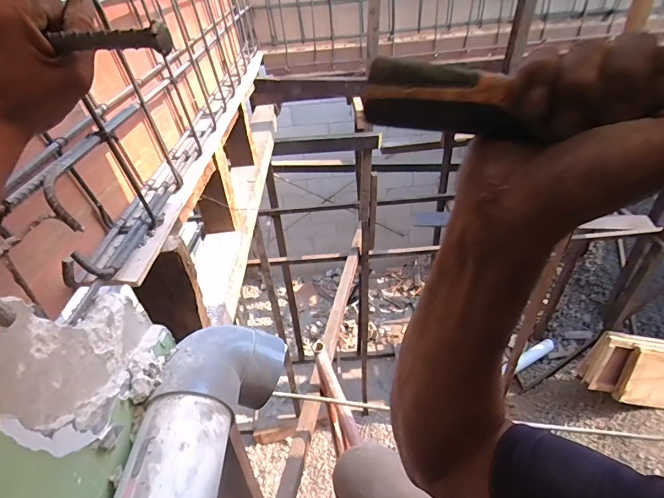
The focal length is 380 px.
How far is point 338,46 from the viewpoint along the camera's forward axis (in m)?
1.912

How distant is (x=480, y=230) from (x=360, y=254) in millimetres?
1997

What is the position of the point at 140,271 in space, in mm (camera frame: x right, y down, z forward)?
(-287, 34, 572)

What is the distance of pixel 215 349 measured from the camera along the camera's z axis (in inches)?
22.17

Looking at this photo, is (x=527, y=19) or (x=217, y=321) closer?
(x=217, y=321)

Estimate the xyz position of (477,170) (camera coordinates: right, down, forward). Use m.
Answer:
(0.076, -0.041, 0.200)

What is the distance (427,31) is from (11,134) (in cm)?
204.7

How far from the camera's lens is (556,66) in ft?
0.555

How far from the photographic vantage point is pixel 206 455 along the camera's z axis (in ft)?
1.500

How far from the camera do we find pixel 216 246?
1.058m

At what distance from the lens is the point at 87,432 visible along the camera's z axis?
0.420m

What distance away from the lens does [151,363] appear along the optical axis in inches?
20.92

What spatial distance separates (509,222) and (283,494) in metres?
1.247

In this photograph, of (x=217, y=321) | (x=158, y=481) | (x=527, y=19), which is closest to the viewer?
(x=158, y=481)

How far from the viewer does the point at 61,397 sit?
1.337 feet

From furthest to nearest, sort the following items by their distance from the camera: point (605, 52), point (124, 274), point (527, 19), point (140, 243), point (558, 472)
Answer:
point (527, 19) → point (140, 243) → point (124, 274) → point (558, 472) → point (605, 52)

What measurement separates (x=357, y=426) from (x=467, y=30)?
194.0 centimetres

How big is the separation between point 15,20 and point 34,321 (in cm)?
28.5

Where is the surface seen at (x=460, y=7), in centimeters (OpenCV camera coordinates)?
(63.6, -119.4, 189.3)

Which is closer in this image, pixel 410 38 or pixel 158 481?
pixel 158 481

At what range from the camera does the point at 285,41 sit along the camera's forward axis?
190.2 centimetres

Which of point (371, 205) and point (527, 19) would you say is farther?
point (371, 205)

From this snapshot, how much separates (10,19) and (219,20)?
124.7cm
